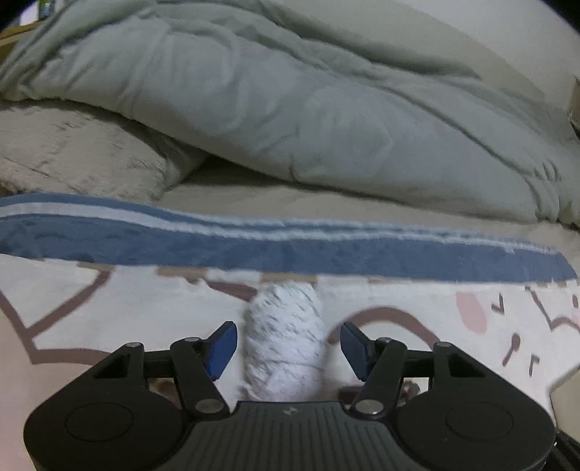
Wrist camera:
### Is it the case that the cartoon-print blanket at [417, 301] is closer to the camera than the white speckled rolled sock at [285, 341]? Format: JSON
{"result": false}

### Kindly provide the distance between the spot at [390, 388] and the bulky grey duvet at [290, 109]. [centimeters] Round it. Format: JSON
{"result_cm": 30}

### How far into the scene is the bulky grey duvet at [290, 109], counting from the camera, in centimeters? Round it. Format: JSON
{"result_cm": 27}

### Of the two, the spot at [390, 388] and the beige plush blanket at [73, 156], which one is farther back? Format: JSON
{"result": "beige plush blanket at [73, 156]"}

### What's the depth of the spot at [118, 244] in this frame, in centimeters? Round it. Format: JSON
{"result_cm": 20}

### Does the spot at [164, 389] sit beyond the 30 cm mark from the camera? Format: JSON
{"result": false}

